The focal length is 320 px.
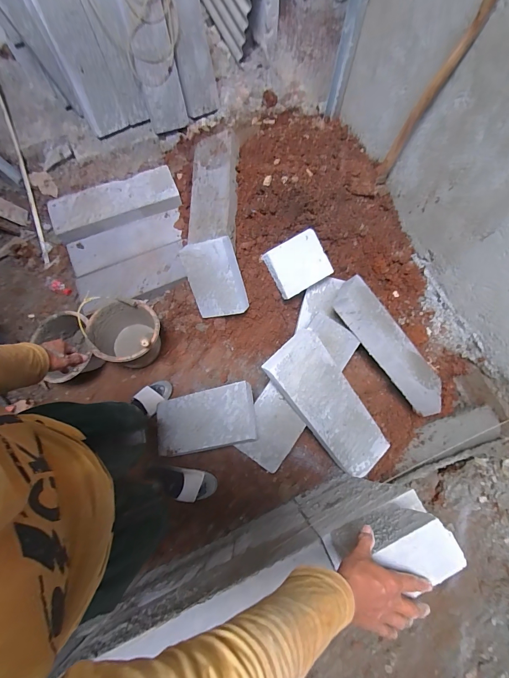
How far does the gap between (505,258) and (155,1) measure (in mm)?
1892

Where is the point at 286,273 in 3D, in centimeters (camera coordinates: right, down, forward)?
(12.6, -25.5, 124.9)

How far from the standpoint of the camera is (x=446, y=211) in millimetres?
1200

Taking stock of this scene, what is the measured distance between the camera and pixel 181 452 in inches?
44.21

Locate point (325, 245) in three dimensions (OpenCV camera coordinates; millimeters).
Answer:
(298, -397, 1356)

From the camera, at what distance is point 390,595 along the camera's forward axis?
1.427 ft

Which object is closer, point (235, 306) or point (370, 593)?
point (370, 593)

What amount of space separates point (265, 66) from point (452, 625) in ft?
9.552

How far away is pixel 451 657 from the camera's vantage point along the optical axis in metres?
1.036

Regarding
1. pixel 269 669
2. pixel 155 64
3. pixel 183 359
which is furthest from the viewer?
pixel 155 64

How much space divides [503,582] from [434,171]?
1.496 meters

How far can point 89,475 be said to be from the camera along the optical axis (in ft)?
1.283

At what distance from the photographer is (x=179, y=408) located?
117.7cm

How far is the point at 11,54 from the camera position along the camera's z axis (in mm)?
1918

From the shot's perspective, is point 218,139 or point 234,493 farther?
point 218,139

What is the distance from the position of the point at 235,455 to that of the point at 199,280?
2.336 feet

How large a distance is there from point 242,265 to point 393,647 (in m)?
1.446

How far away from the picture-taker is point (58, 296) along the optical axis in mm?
1551

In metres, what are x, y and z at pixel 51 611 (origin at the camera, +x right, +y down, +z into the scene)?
(-0.154, 0.208, 0.244)

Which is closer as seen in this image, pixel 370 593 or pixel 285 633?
pixel 285 633

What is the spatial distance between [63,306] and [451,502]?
185.4cm

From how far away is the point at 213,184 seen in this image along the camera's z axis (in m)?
1.340

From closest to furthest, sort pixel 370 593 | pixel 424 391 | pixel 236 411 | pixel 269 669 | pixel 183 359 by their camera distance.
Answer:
pixel 269 669, pixel 370 593, pixel 236 411, pixel 424 391, pixel 183 359
